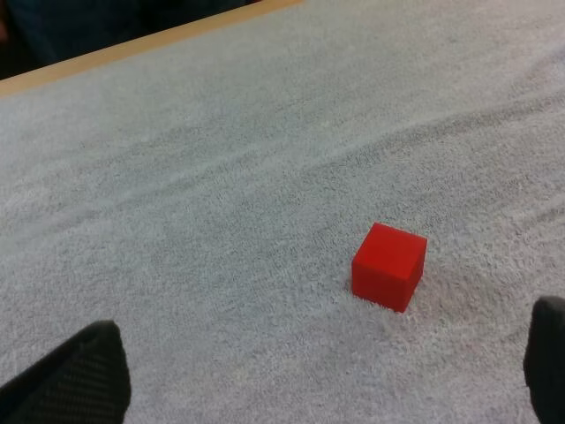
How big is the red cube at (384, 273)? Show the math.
Actual span ~ 5.3 cm
Opposite edges: (373, 302), (402, 229)
Span in the image = sqrt((402 - 373)**2 + (302 - 229)**2) = 79 px
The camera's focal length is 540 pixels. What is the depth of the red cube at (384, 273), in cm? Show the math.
Distance = focal length * actual span / span in the image = 540 * 5.3 / 79 = 36.2 cm
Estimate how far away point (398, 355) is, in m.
0.344
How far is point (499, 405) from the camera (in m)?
0.316
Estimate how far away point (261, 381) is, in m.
0.341
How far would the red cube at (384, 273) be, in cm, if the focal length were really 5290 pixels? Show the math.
Distance = focal length * actual span / span in the image = 5290 * 5.3 / 79 = 354.9 cm
